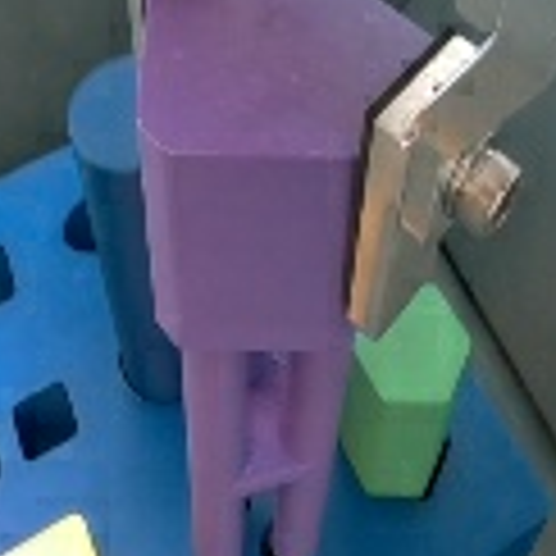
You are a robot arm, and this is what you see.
Ranking point column 535, row 398 and point column 134, row 293 by depth, the farther comes out as point column 535, row 398.
The distance from point column 357, row 93 to point column 535, row 398 is 24.8 cm.
From the lens, point column 280, row 29 is about 13.8 cm away.
Point column 494, row 280 lies at roughly 36.4 cm from the camera.
Point column 357, row 93 is at a depth of 12.8 cm.
